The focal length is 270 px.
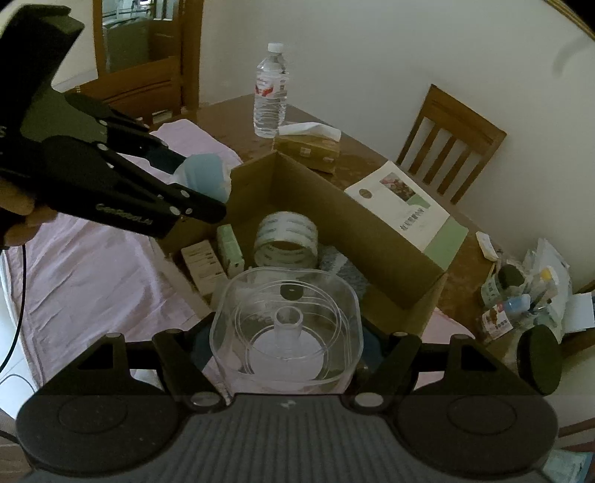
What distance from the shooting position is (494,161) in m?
0.891

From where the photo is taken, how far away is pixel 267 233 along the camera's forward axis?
0.324 metres

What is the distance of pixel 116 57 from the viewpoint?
5.697 ft

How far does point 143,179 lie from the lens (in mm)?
138

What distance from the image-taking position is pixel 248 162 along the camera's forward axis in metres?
0.344

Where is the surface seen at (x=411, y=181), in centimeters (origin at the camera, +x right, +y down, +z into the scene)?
(26.3, -15.4, 53.0)

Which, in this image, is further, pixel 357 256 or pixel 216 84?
pixel 216 84

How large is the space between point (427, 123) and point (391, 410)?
1277 mm

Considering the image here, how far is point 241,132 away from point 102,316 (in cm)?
48.0

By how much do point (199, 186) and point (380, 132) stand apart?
4.228 ft

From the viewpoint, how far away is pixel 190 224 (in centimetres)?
33.2

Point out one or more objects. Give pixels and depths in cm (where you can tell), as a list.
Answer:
- pale green carton (230, 244): 33.8 cm
- pink cloth (93, 266): 32.8 cm
- clear square plastic container (286, 323)

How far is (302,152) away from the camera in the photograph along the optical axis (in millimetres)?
509

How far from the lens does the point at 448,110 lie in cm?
90.3

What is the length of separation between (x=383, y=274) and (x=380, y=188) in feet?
0.715

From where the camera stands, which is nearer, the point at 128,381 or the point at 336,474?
the point at 336,474

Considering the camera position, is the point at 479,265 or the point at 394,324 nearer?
the point at 394,324

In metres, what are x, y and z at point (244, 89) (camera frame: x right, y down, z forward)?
(-0.295, -1.139, 1.653)
